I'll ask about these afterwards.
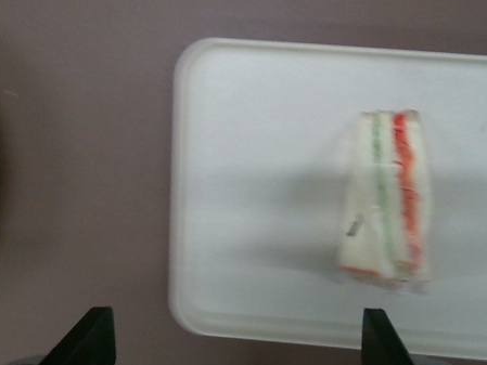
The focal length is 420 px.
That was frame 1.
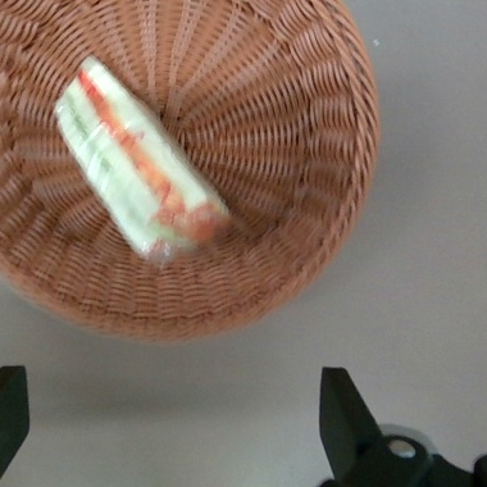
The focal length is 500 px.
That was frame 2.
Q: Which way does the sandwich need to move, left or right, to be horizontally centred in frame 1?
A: left
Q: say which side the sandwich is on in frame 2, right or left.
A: left
